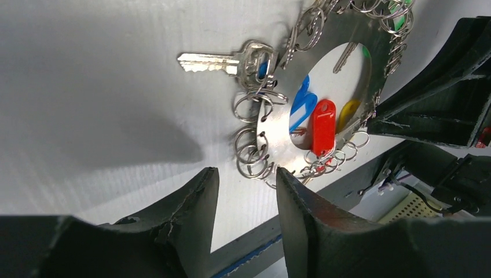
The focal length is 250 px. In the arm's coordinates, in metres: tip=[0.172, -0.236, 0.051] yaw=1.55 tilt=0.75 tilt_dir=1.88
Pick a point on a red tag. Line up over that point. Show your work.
Red tag: at (324, 111)
Where the gripper would land: (224, 155)
Offset right in the picture ≈ 0.087 m
Offset up in the picture ≈ 0.005 m
Picture right, in the arm's axes = (cos(yaw), sin(yaw)) = (cos(1.55), sin(1.55)) = (0.021, 1.000)
Picture up, in the arm's axes = (-sin(yaw), cos(yaw)) = (-1.000, 0.021)
Move = offset right × picture right + offset up × picture up = 0.087 × (0.021, 1.000) + 0.005 × (-1.000, 0.021) = (-0.003, 0.087) m
Target = tip + move = (0.172, -0.236) + (-0.003, 0.087) = (0.169, -0.149) m
Length of the move = √((-0.003)² + 0.087²) = 0.087 m
Lined up already (within 0.02 m)? 0.087 ≥ 0.02, so no
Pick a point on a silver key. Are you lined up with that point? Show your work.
Silver key: at (352, 46)
Where the gripper would land: (224, 155)
Offset right in the picture ≈ 0.106 m
Offset up in the picture ≈ 0.051 m
Picture right, in the arm's axes = (cos(yaw), sin(yaw)) = (cos(1.55), sin(1.55)) = (0.021, 1.000)
Picture up, in the arm's axes = (-sin(yaw), cos(yaw)) = (-1.000, 0.021)
Move = offset right × picture right + offset up × picture up = 0.106 × (0.021, 1.000) + 0.051 × (-1.000, 0.021) = (-0.049, 0.107) m
Target = tip + move = (0.172, -0.236) + (-0.049, 0.107) = (0.123, -0.129) m
Length of the move = √((-0.049)² + 0.107²) = 0.118 m
Lined up (within 0.02 m)? 0.118 ≥ 0.02, so no
